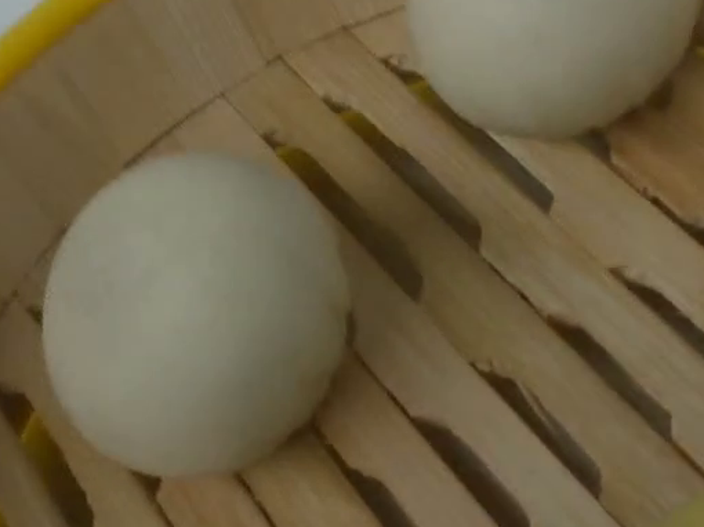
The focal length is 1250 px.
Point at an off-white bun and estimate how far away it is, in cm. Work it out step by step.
Pixel: (195, 289)
Endpoints: (196, 155), (196, 473)
Span in the image = 473 - 155 = 318 px
Actual span ~ 5.2 cm
Distance = focal length * actual span / span in the image = 1250 * 5.2 / 318 = 20.4 cm
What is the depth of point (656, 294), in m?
0.217
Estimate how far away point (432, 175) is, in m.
0.239
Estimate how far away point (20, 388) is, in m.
0.233
